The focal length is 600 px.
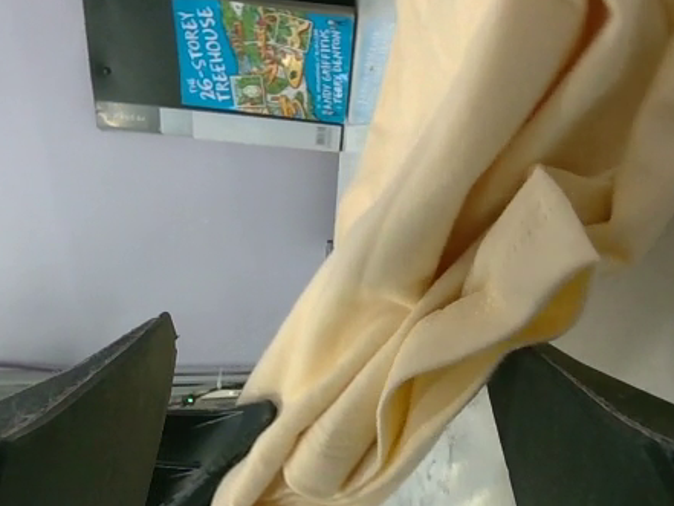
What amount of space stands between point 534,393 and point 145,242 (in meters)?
0.857

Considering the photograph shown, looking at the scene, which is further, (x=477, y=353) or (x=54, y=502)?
(x=477, y=353)

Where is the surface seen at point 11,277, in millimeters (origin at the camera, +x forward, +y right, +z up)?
(915, -502, -38)

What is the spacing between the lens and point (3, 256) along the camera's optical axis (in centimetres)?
89.1

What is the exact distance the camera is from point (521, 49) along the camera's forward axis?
116 millimetres

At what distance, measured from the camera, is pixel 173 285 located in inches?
37.71

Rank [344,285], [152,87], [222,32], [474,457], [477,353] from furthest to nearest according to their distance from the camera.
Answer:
[152,87]
[222,32]
[474,457]
[344,285]
[477,353]

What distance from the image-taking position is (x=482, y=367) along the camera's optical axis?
131 mm

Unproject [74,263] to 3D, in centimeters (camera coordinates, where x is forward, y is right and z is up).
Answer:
(91.2, -40.3, -1.6)

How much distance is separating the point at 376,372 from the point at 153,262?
82.9cm

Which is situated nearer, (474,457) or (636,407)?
(636,407)

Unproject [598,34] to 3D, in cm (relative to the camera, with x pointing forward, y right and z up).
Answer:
(11.5, 5.1, 4.3)

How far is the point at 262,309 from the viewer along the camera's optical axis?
1.012 metres

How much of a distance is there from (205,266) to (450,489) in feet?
2.251

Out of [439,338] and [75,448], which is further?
[439,338]

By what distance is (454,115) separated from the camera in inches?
4.89

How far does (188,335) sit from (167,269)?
14.6 cm

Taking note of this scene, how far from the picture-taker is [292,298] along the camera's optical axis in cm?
100.5

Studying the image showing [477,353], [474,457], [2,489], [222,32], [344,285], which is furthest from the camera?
[222,32]

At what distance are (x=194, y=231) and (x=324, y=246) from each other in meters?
0.201

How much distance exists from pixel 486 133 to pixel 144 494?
0.332 feet

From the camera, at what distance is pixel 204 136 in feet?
2.486

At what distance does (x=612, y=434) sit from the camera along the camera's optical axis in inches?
3.18
